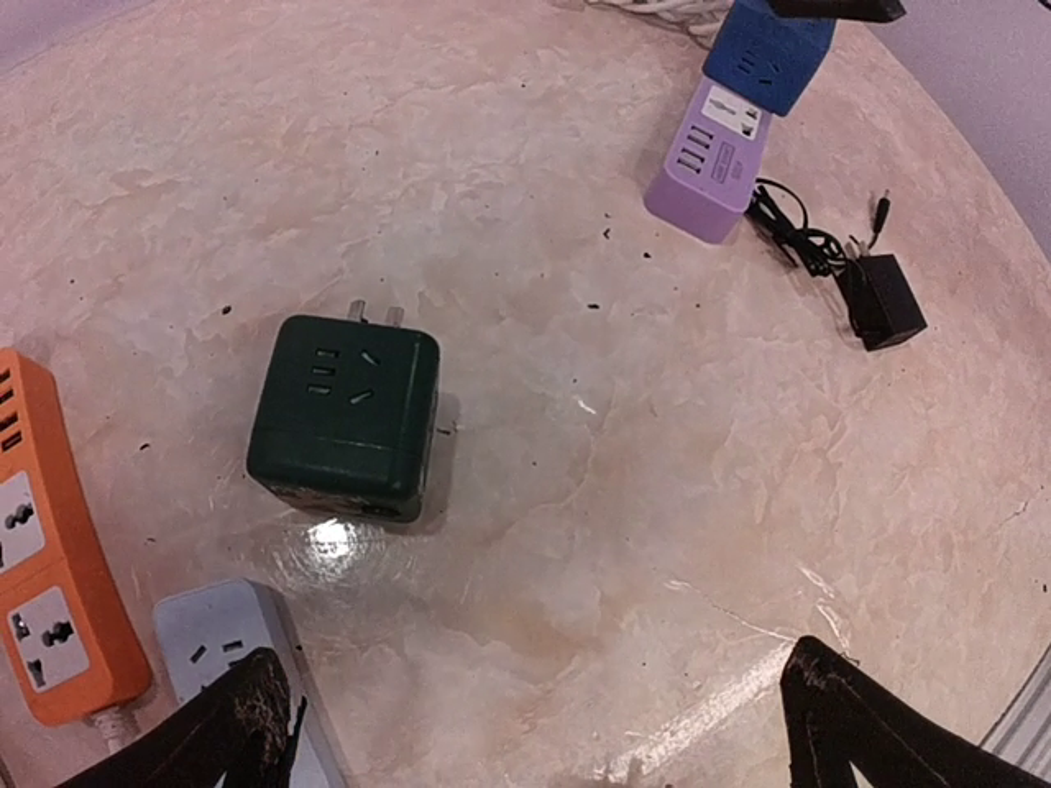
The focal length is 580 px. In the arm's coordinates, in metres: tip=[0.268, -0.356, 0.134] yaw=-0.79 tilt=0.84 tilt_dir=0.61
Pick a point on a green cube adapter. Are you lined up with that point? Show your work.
Green cube adapter: at (345, 419)
Spot straight below the gripper: (475, 643)
Error right in the image ≈ -0.045 m
Error up in the image ≈ 0.070 m
Image right, in the arm's axes = (cos(yaw), sin(yaw)) = (cos(-0.79), sin(-0.79)) = (0.704, -0.710)
Image up, in the arm's axes = (-sin(yaw), cos(yaw)) = (0.710, 0.704)
Move = error right * image right + error up * image up = -0.045 * (0.704, -0.710) + 0.070 * (0.710, 0.704) = (0.018, 0.081) m
Target = tip + move = (0.268, -0.356) + (0.018, 0.081) = (0.286, -0.275) m
Length of the move = sqrt(0.018^2 + 0.081^2) = 0.083 m
Lined up (within 0.02 m)? 0.083 >= 0.02, so no
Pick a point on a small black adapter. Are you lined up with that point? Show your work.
Small black adapter: at (887, 301)
Spot straight below the gripper: (475, 643)
Error right in the image ≈ 0.219 m
Error up in the image ≈ 0.156 m
Image right, in the arm's axes = (cos(yaw), sin(yaw)) = (cos(-0.79), sin(-0.79)) = (0.704, -0.710)
Image up, in the arm's axes = (-sin(yaw), cos(yaw)) = (0.710, 0.704)
Move = error right * image right + error up * image up = 0.219 * (0.704, -0.710) + 0.156 * (0.710, 0.704) = (0.265, -0.046) m
Target = tip + move = (0.268, -0.356) + (0.265, -0.046) = (0.533, -0.402) m
Length of the move = sqrt(0.265^2 + (-0.046)^2) = 0.269 m
Lined up (within 0.02 m)? 0.269 >= 0.02, so no
